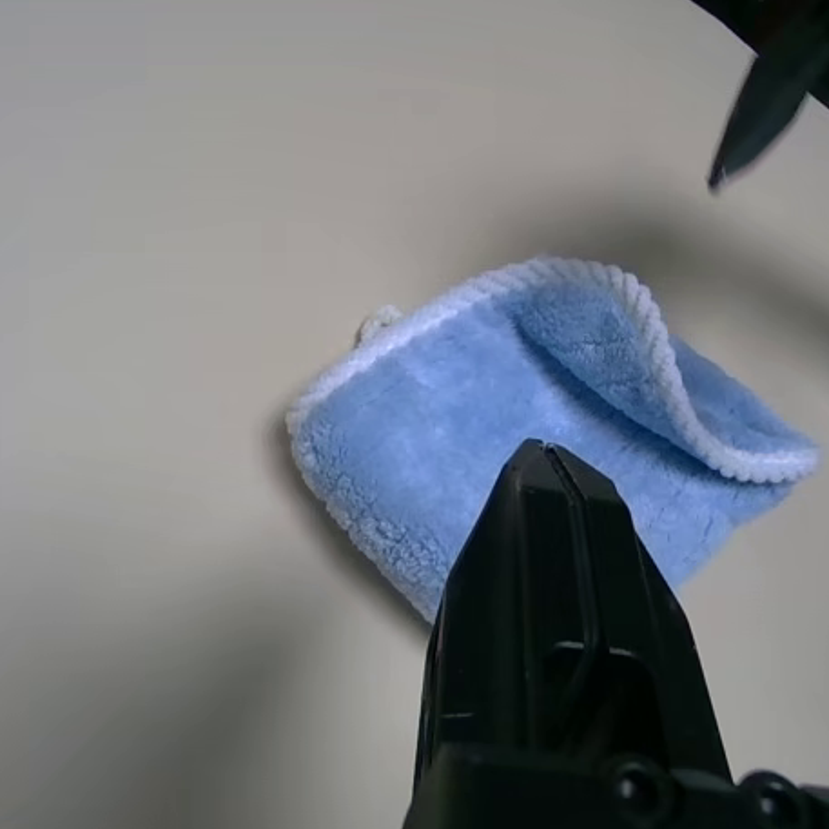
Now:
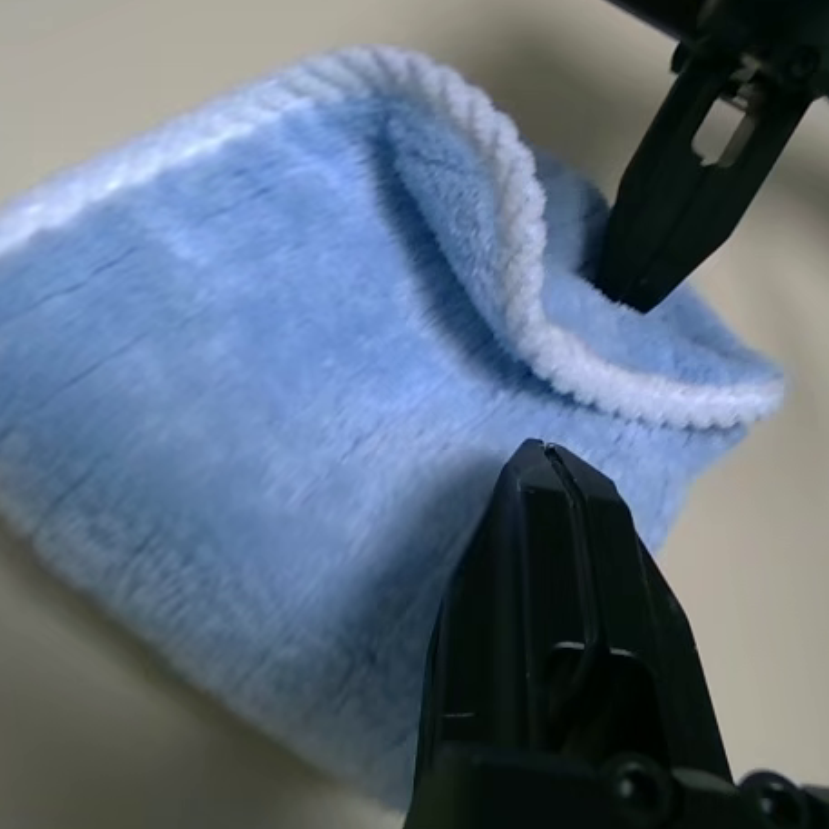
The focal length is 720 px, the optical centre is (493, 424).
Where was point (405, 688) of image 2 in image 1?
hidden
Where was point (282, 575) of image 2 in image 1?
hidden
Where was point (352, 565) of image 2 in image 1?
hidden
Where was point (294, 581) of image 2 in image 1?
hidden
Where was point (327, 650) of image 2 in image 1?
hidden
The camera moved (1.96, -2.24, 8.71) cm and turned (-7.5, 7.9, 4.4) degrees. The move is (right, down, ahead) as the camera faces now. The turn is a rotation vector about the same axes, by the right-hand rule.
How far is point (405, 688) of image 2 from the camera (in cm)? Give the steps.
Match in image 1: hidden, so can't triangulate
Estimated depth ≈ 12.2 cm
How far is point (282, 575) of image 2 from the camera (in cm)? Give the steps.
Match in image 1: hidden, so can't triangulate
Estimated depth ≈ 12.0 cm
